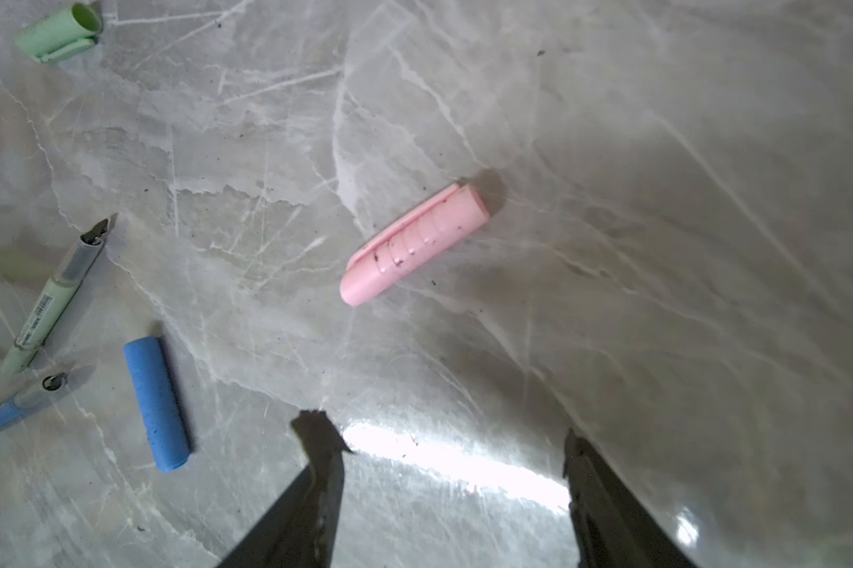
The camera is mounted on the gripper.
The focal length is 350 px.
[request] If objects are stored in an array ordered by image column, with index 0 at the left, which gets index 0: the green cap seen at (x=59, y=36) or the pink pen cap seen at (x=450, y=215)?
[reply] The green cap
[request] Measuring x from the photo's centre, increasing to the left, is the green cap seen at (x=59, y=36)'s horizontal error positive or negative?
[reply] Positive
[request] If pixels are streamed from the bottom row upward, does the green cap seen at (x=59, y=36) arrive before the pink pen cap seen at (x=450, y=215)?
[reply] No
